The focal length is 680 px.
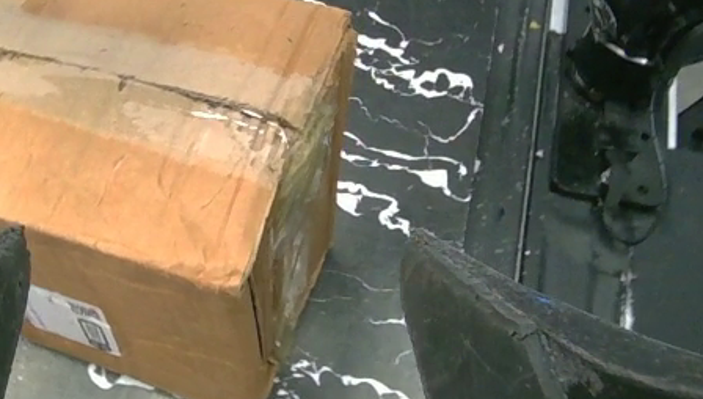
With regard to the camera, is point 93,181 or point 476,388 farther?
point 93,181

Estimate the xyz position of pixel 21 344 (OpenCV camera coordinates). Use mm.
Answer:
(-216, 96, 418)

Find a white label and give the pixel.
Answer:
(76,325)

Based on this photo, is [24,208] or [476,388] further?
[24,208]

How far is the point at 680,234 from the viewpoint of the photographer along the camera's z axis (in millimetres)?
478

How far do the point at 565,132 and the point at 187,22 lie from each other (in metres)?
0.31

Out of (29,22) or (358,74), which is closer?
(29,22)

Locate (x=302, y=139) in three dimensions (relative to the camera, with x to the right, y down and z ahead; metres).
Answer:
(-0.019, -0.023, 0.255)

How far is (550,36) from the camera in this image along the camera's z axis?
21.14 inches

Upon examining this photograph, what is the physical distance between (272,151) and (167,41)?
0.07m

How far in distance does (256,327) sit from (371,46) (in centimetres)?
30.3

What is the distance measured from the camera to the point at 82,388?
0.41 m

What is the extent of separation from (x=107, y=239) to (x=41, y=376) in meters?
0.23

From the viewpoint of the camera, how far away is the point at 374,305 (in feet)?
1.47

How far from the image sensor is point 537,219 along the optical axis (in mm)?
480

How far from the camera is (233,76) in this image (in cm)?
25.9

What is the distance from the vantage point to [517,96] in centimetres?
51.7

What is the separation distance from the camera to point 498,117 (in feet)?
1.67
